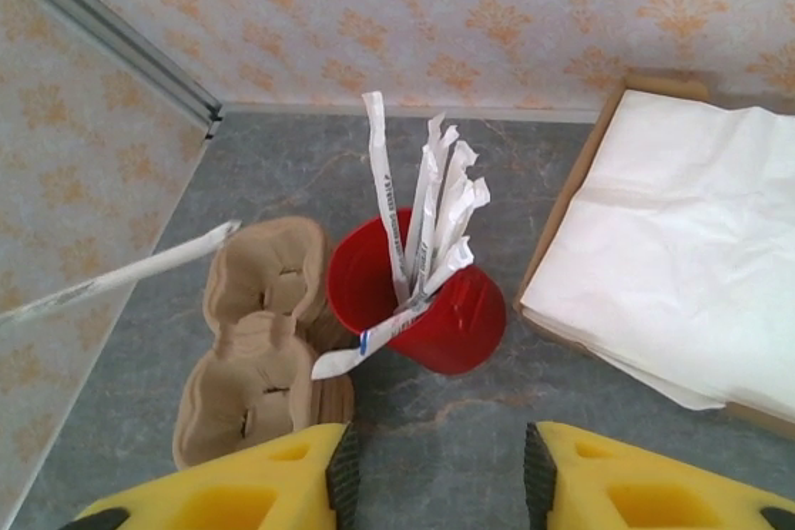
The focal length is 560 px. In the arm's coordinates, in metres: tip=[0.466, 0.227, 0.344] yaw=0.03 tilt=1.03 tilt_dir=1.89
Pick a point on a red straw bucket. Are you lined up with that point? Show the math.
Red straw bucket: at (456, 334)
Going straight down, the gripper lands at: (660, 521)
Gap right in the image ≈ -0.106 m
Gap up in the image ≈ 0.116 m
Image right, in the arm's axes = (cos(yaw), sin(yaw)) = (cos(0.03), sin(0.03)) = (1.000, 0.030)
Image up, in the arm's axes = (-sin(yaw), cos(yaw)) = (-0.030, 1.000)
Move = gap right × image right + gap up × image up = -0.106 × (1.000, 0.030) + 0.116 × (-0.030, 1.000) = (-0.109, 0.113) m
Goal = tip + move = (0.466, 0.227) + (-0.109, 0.113) = (0.357, 0.340) m
Length of the move = √((-0.109)² + 0.113²) = 0.157 m
Lined up (within 0.02 m)? 0.157 ≥ 0.02, so no
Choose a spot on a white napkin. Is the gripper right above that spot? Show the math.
White napkin: at (715, 262)
Going straight down, the gripper lands at: (660, 521)
Gap right in the image ≈ 0.065 m
Gap up in the image ≈ 0.147 m
Image right, in the arm's axes = (cos(yaw), sin(yaw)) = (cos(0.03), sin(0.03)) = (1.000, 0.030)
Image up, in the arm's axes = (-sin(yaw), cos(yaw)) = (-0.030, 1.000)
Move = gap right × image right + gap up × image up = 0.065 × (1.000, 0.030) + 0.147 × (-0.030, 1.000) = (0.061, 0.149) m
Goal = tip + move = (0.466, 0.227) + (0.061, 0.149) = (0.527, 0.376) m
Length of the move = √(0.061² + 0.149²) = 0.161 m
Lined up (within 0.02 m)? 0.161 ≥ 0.02, so no
